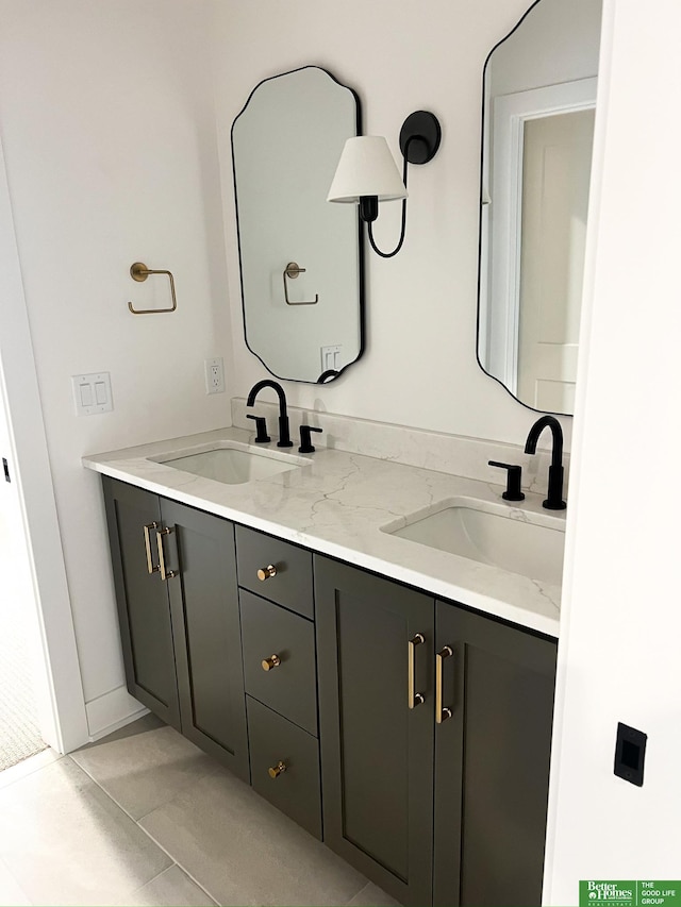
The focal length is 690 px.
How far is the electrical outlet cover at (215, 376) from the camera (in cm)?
243.8
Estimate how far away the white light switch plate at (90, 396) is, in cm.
213.1
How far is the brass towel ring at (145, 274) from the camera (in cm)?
217.2
